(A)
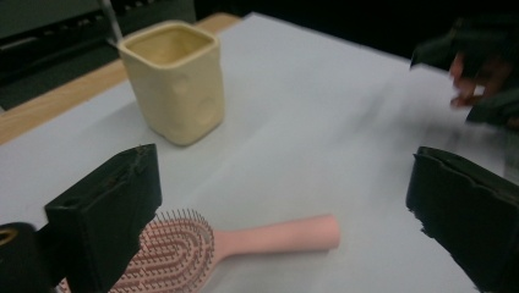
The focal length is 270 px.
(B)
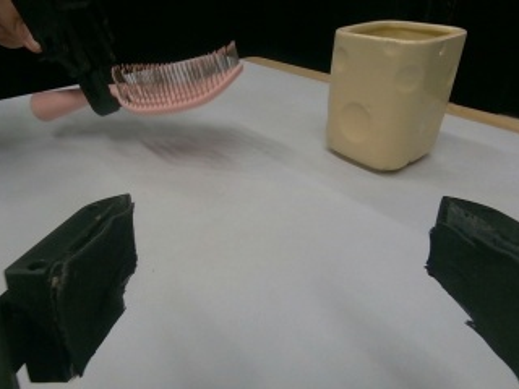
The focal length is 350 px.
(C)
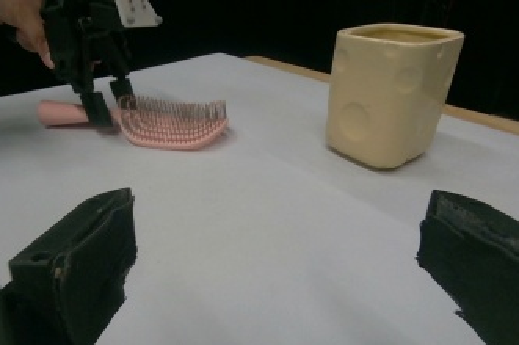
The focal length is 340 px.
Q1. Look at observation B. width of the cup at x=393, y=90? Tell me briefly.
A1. Side to side, the width of the cup at x=393, y=90 is about 9.8 centimeters.

